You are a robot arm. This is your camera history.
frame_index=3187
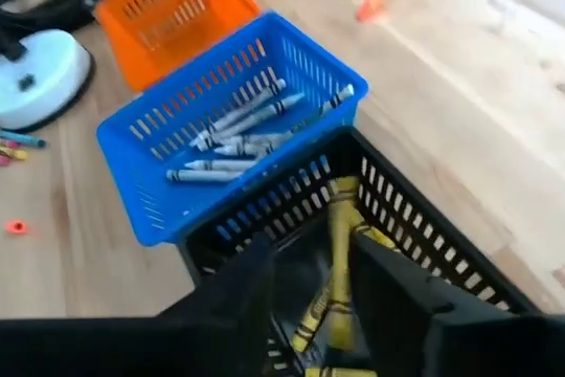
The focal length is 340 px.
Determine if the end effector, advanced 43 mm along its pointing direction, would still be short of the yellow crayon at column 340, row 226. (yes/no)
yes
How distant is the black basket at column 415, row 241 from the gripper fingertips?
approx. 87 mm
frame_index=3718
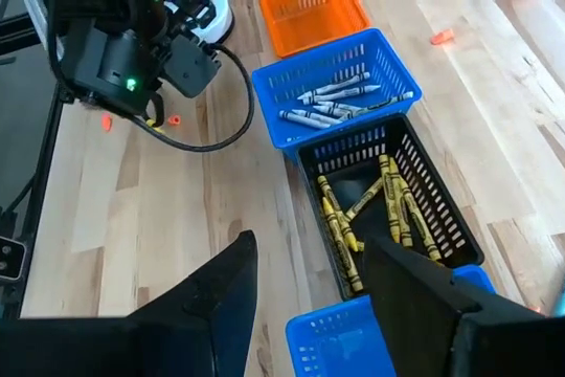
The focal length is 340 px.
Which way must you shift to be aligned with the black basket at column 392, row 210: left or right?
right
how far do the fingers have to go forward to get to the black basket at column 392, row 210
approx. 203 mm
